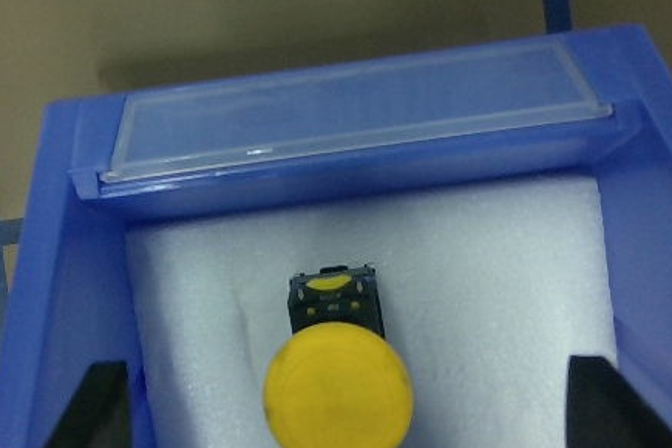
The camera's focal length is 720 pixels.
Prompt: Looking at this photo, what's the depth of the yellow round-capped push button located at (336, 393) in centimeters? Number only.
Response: 17.9

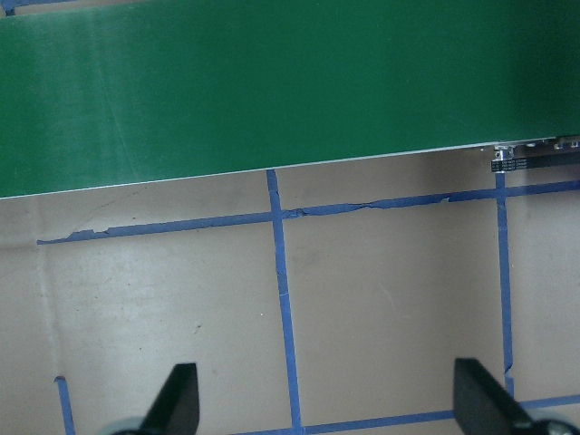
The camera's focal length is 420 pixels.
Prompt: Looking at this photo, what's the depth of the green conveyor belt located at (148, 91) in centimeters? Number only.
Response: 35.7

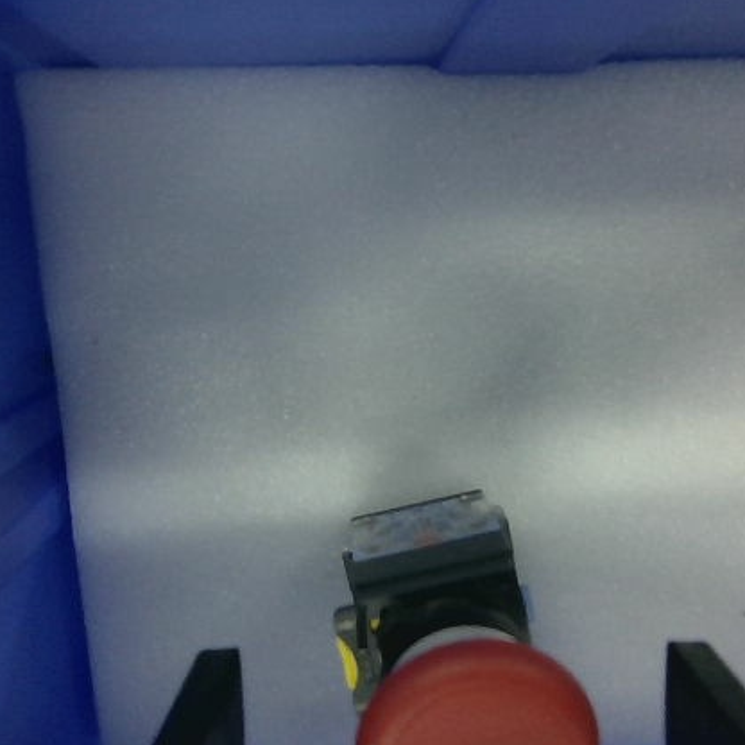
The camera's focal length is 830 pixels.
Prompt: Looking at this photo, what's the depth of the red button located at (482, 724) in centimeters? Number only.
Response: 13.4

